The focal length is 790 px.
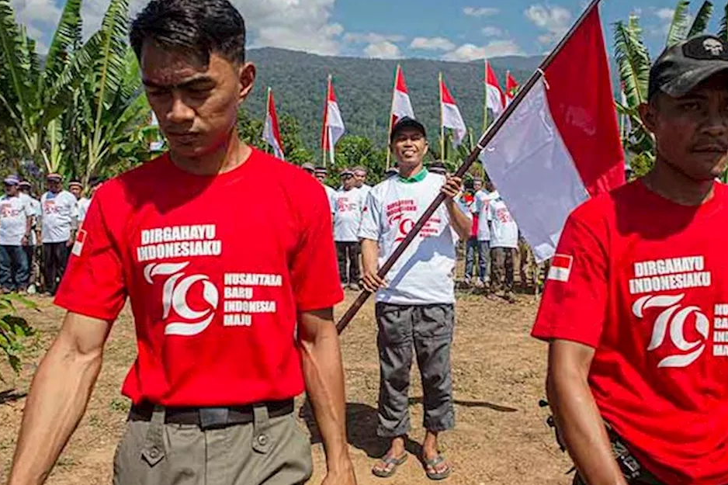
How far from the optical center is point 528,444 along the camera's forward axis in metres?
5.76

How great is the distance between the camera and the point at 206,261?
7.30 feet

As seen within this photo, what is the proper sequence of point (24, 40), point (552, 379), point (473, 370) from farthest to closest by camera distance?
point (24, 40), point (473, 370), point (552, 379)

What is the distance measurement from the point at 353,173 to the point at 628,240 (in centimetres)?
1230

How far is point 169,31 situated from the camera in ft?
7.02

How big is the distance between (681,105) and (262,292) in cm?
127

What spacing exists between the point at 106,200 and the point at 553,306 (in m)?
1.30

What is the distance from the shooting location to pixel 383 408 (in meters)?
5.28

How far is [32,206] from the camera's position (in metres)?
14.1

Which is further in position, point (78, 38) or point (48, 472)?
point (78, 38)

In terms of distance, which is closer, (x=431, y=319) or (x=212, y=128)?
(x=212, y=128)

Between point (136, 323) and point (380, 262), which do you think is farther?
point (380, 262)

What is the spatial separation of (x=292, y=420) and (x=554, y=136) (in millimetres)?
2894

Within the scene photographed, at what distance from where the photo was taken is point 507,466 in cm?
531

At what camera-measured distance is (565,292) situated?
82.1 inches

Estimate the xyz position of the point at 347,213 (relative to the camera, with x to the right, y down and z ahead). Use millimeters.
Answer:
(-295, -530, 14181)

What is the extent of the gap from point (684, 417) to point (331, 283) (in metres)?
1.08

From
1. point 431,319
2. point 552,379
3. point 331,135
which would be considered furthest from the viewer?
point 331,135

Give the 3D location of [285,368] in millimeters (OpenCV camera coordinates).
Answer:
(-225, 361, 2299)

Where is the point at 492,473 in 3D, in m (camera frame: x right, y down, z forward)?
(0.85, 1.52, 5.20)

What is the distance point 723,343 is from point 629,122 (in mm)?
16838

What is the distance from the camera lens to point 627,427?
210cm

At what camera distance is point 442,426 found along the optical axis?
519cm
